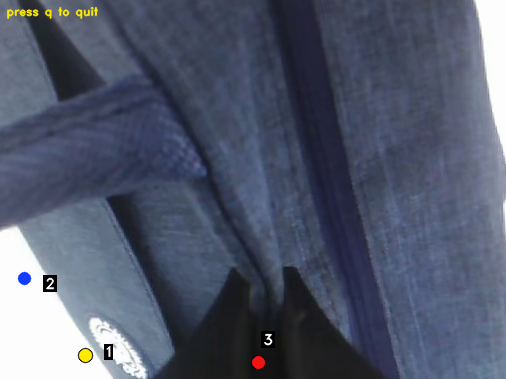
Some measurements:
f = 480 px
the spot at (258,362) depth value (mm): 97
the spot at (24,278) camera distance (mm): 241
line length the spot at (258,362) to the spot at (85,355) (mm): 201
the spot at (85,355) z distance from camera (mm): 266
